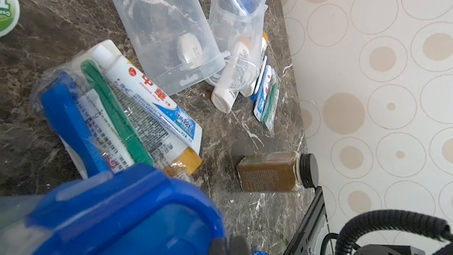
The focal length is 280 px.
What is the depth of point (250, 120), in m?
0.469
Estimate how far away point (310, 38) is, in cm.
76.5
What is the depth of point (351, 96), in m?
0.726
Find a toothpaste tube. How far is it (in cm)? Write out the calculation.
Pixel: (120, 72)
Edge pixels: (95, 46), (200, 147)
Size in pixels = √((200 − 95)² + (147 − 46)²) = 146 px
Physical size ≈ 10.6 cm
Distance = focal length × physical size / size in pixels = 280 × 10.6 / 146 = 20.3 cm
